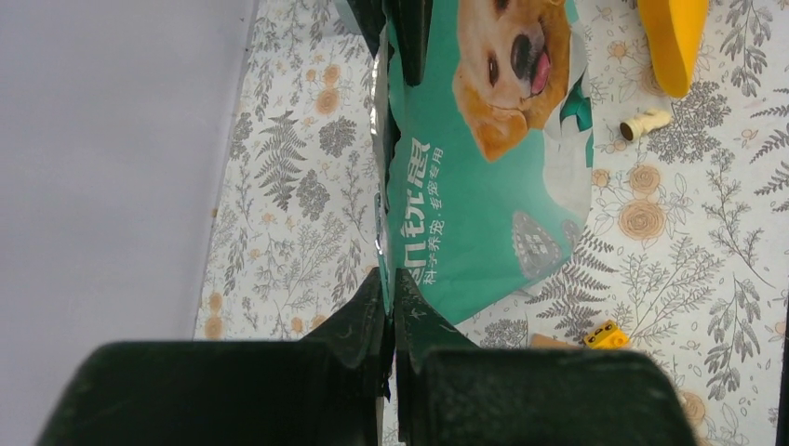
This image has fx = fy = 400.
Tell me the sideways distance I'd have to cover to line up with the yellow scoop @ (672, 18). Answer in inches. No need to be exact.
10 inches right to line up with the yellow scoop @ (672, 18).
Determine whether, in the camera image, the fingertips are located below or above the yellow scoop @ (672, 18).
The fingertips appear below the yellow scoop @ (672, 18) in the camera image.
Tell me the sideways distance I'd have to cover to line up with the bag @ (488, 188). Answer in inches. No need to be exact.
2 inches right to line up with the bag @ (488, 188).
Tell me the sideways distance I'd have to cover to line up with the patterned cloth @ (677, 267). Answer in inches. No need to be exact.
11 inches right to line up with the patterned cloth @ (677, 267).
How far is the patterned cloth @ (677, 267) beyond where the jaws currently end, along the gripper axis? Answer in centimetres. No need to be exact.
13 centimetres in the pointing direction.
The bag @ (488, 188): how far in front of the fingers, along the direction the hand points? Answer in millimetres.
Something like 65 millimetres.
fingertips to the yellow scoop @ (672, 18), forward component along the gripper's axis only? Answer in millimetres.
285 millimetres.
